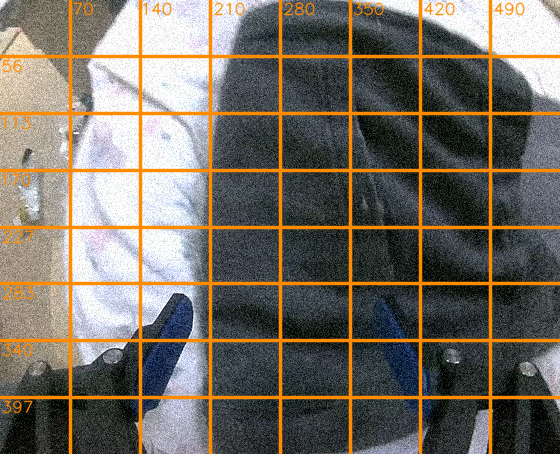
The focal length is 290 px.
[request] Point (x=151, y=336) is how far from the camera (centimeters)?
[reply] 8.0 centimetres
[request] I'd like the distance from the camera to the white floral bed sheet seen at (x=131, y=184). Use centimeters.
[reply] 17.8 centimetres
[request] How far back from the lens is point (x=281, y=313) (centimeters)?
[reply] 13.7 centimetres
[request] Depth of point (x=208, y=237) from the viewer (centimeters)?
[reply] 15.5 centimetres
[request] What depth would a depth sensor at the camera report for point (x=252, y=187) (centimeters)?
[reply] 15.4 centimetres
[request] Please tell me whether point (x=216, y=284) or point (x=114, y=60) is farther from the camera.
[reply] point (x=114, y=60)
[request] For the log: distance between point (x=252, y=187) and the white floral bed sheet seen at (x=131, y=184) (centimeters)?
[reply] 9.1 centimetres
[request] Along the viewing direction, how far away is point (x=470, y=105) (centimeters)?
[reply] 14.9 centimetres
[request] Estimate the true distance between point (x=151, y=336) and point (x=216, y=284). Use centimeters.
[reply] 6.5 centimetres
